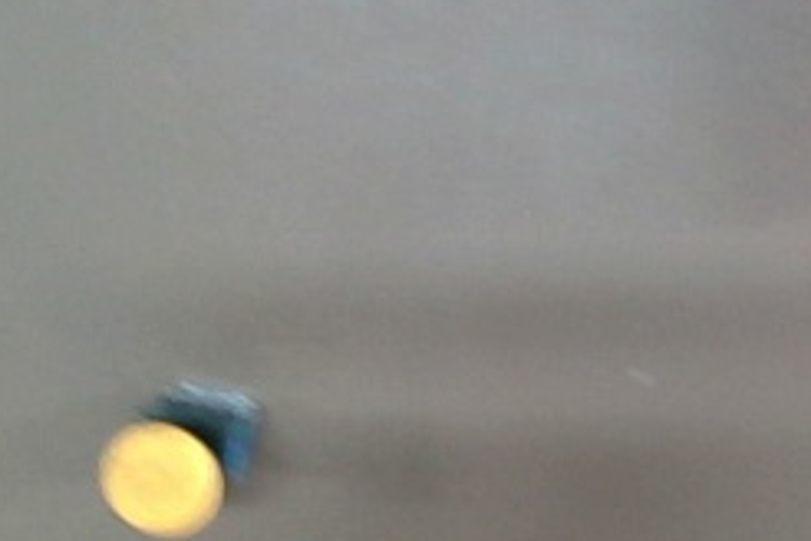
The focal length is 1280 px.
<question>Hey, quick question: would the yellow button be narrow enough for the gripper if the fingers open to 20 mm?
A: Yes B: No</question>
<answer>B: No</answer>
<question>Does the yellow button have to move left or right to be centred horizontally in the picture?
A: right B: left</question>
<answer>A: right</answer>
